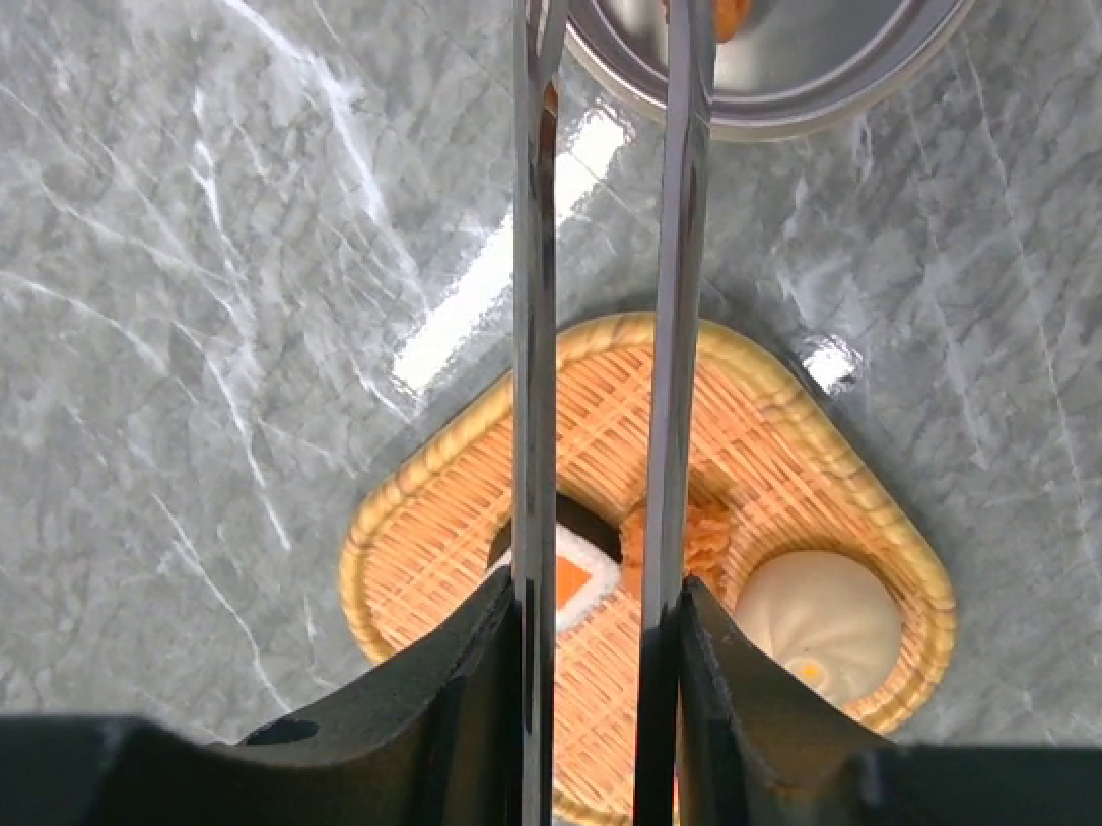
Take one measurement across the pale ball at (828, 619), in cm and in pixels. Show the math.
Physical span ≈ 5.7 cm
Edge pixels: (760, 567), (892, 668)
Span in the image = √((892 - 760)² + (668 - 567)²) = 166 px
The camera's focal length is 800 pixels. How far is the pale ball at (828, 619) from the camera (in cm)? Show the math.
Distance = focal length · physical span / span in the image = 800 · 5.7 / 166 = 27.5 cm
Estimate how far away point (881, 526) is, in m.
0.268
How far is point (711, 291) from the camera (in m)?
0.264
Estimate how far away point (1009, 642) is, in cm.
31.6
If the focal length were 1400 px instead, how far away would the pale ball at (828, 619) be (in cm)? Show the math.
Distance = focal length · physical span / span in the image = 1400 · 5.7 / 166 = 48.1 cm
